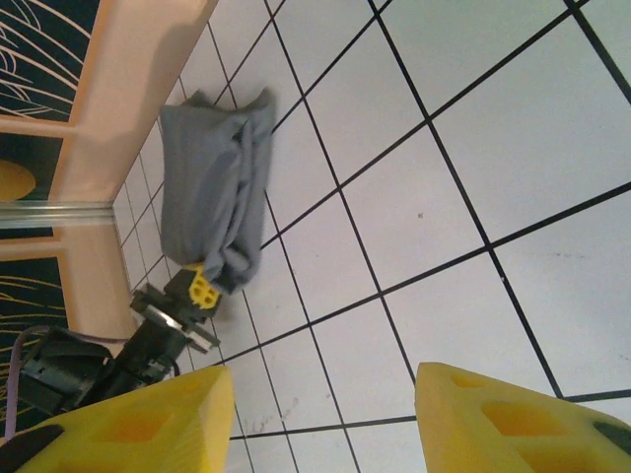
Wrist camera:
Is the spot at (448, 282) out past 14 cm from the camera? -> yes
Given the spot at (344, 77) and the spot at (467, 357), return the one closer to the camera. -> The spot at (467, 357) is in front.
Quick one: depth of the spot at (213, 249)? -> Its depth is about 43 cm.
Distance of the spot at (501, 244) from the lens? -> About 25 cm from the camera.
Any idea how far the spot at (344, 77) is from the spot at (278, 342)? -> Approximately 28 cm.
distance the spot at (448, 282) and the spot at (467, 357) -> Estimated: 5 cm.
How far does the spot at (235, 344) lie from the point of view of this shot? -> It's 50 cm away.
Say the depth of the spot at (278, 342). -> Somewhere near 43 cm.
